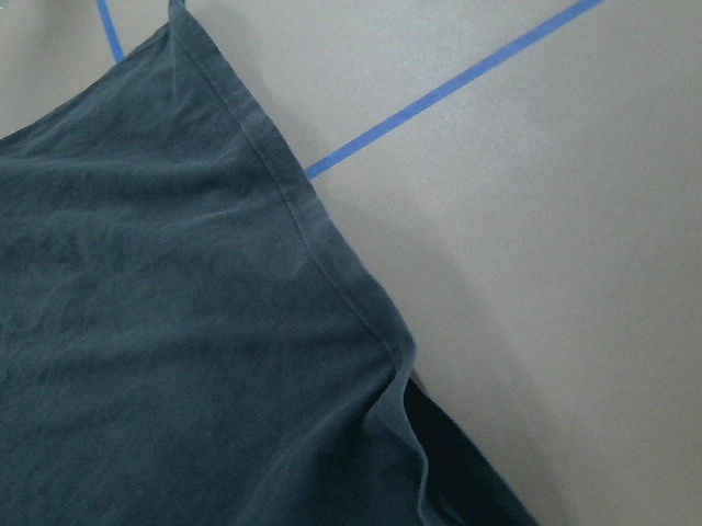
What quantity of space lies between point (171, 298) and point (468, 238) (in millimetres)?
210

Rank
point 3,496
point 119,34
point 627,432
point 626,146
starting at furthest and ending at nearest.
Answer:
point 119,34, point 3,496, point 626,146, point 627,432

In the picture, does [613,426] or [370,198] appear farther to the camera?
[370,198]

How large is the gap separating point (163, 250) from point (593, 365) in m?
0.295

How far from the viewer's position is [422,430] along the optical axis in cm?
27.4

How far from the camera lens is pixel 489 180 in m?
0.321

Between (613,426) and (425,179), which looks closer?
(613,426)

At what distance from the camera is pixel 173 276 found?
1.204ft

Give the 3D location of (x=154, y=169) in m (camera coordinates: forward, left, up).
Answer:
(0.400, 0.156, 0.073)

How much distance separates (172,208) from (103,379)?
132 mm

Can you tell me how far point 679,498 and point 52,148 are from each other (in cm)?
52.4

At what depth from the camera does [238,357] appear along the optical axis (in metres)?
0.327

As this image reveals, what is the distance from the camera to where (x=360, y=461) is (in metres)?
0.279

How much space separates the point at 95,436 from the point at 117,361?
51 mm

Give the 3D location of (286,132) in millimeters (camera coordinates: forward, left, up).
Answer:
(384, 50, 98)

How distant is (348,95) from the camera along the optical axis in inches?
14.81

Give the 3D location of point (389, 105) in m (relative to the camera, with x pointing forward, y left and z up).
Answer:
(0.362, -0.027, 0.111)

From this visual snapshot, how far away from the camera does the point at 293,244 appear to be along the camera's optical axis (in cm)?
34.5

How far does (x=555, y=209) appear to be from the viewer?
302 millimetres

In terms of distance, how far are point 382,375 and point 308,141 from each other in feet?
0.598

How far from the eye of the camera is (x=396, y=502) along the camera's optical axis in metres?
0.271

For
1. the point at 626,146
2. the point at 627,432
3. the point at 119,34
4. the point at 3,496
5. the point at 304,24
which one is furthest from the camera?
the point at 119,34

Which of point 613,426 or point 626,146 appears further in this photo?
point 626,146
